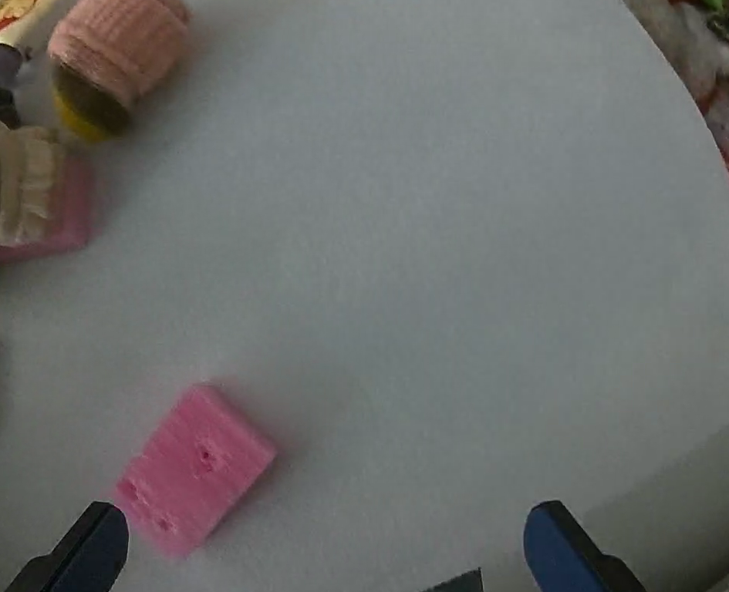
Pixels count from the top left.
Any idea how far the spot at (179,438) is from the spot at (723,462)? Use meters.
0.972

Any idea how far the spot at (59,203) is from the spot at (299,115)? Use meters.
0.104

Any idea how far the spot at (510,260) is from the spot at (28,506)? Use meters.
0.227

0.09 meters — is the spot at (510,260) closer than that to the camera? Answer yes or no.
No

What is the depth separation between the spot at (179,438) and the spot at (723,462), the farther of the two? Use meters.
0.530

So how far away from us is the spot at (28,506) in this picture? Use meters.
0.154

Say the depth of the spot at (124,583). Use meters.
0.153

